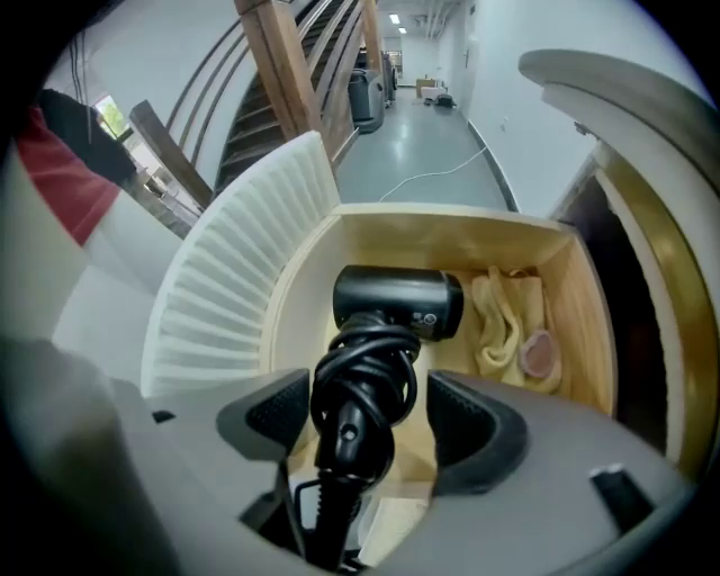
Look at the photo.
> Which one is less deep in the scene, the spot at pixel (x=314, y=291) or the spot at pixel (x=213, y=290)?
The spot at pixel (x=213, y=290).
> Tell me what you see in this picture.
My gripper is at a black hair dryer with its cord wound around the handle, over an open wooden drawer holding a pale yellow cloth, with a staircase and hallway behind.
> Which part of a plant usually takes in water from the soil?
The roots
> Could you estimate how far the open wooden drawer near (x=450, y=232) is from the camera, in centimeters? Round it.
~15 cm.
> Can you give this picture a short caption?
Hair dryer over an open drawer
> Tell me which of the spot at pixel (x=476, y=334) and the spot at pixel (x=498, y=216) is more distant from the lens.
The spot at pixel (x=476, y=334).
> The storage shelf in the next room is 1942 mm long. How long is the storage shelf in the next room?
1942 mm
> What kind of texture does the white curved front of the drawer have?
It is covered in parallel raised ridges, giving it a fluted look.
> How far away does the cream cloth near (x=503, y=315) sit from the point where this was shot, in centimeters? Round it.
~16 cm.
